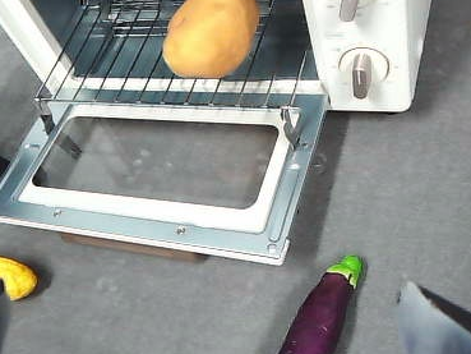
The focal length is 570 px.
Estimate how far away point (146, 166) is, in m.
0.56
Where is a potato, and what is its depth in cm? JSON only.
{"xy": [212, 30], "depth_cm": 44.0}
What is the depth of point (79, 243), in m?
0.53
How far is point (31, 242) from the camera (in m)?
0.55
